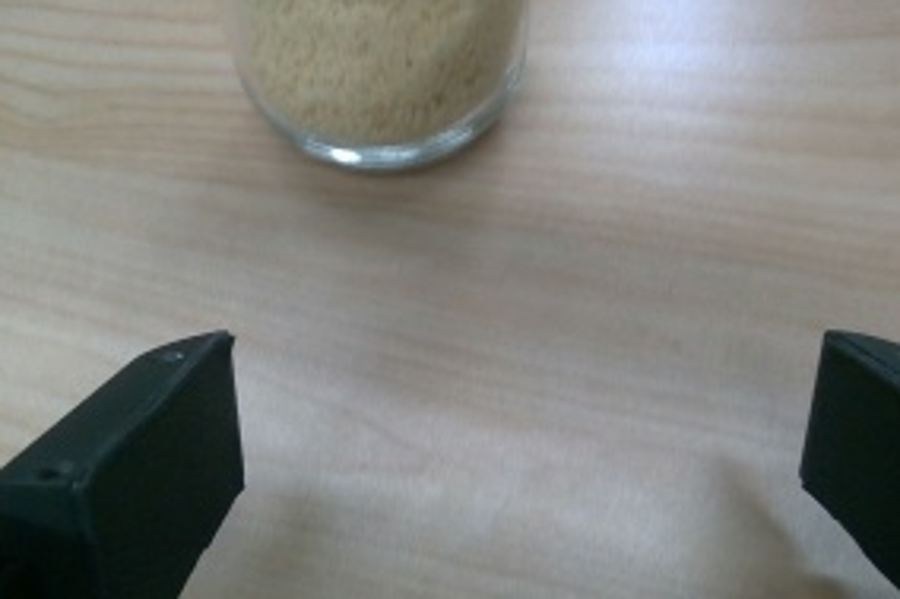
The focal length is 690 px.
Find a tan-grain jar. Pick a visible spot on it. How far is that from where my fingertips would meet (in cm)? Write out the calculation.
Where the fingertips would meet: pixel (519, 359), depth ≈ 11.2 cm
Tan-grain jar: pixel (372, 49), depth ≈ 12.1 cm
Ahead = object depth - fingertip depth = 12.1 - 11.2 = 0.9 cm
Right of the fingertips ≈ -2.5 cm
Down from the fingertips ≈ -5.4 cm
Total distance = √(ahead² + right² + down²) = √(0.9² + (-2.5)² + (-5.4)²) = 6.0 cm
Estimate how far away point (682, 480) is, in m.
0.110
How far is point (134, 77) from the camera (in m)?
0.163
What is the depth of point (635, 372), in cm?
12.0
